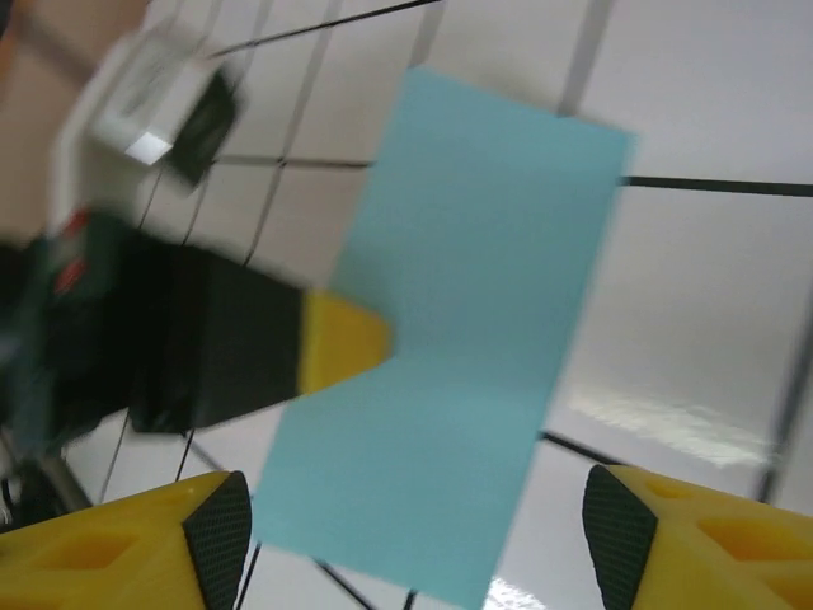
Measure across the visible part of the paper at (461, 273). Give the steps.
Actual size: about 18.7 cm
Edge pixels: (362, 572), (518, 104)
Apparent size = sqrt((518 - 362)^2 + (572 - 104)^2) = 493 px
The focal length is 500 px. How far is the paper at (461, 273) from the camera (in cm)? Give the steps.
Distance from the camera = focal length * actual size / apparent size = 500 * 18.7 / 493 = 19.0 cm
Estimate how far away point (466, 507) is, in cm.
18.6
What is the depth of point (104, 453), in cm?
41.5
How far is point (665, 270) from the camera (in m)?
0.173
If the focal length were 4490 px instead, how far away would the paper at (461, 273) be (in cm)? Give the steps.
Distance from the camera = focal length * actual size / apparent size = 4490 * 18.7 / 493 = 170.3 cm
